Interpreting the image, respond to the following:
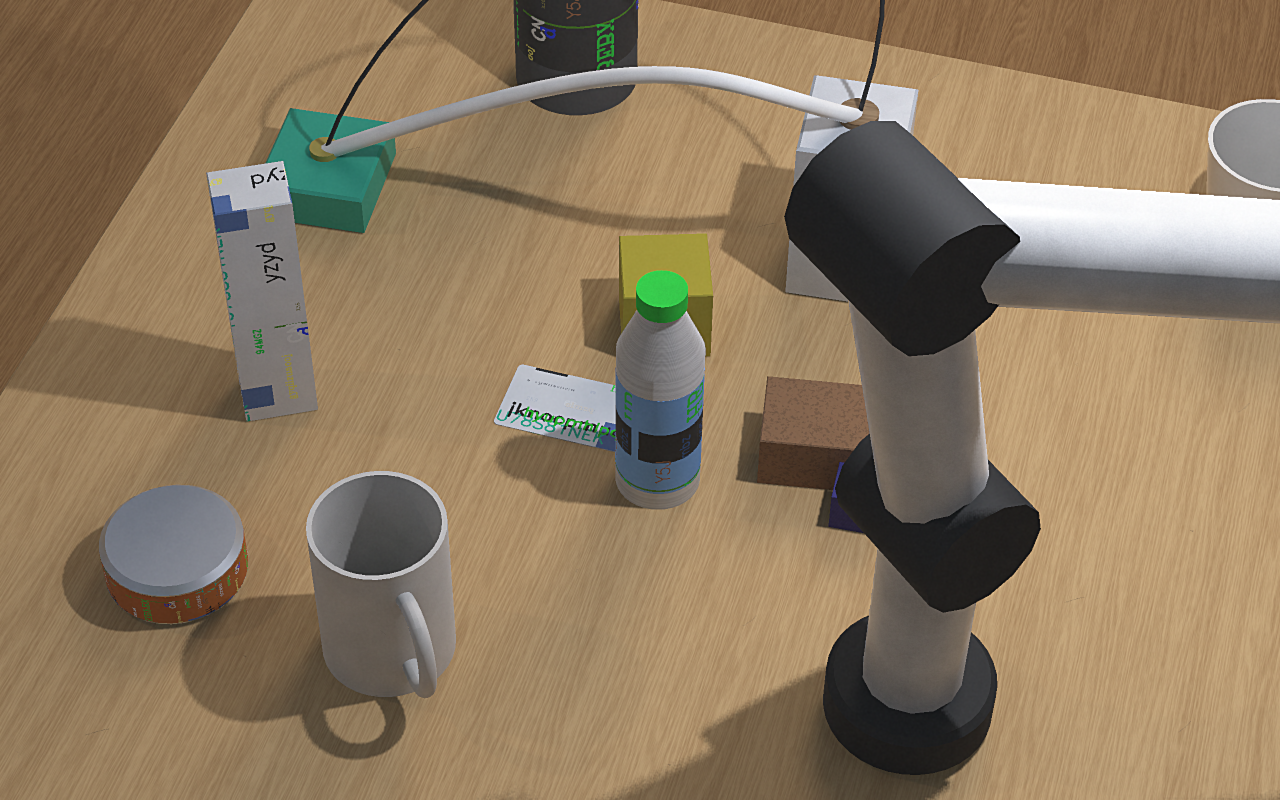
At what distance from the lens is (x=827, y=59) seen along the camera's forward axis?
184.2cm

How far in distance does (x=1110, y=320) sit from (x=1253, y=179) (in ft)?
0.50

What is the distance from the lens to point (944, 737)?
1401 mm

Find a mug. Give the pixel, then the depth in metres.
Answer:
(388, 611), 1.398 metres

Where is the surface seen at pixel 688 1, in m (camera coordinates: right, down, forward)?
(0.057, -0.472, 2.989)

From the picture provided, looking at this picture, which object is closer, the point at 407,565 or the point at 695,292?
the point at 407,565

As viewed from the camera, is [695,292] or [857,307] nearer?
[857,307]

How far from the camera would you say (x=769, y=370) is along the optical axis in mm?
1633

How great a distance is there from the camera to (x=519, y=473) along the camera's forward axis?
1.57 meters

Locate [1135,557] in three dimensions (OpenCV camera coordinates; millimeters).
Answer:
(301, 96, 1532)

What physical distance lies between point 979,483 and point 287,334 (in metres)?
0.48

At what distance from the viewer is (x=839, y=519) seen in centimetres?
153.7

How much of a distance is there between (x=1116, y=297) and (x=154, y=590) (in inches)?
24.19

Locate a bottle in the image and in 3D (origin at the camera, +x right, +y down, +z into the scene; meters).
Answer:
(659, 396), at (0.011, -0.002, 1.477)

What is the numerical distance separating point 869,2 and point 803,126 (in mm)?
1434

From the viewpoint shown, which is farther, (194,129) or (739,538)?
(194,129)

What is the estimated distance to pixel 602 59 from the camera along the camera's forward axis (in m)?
1.76

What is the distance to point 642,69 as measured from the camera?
1.57 metres

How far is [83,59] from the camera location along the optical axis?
2907 millimetres
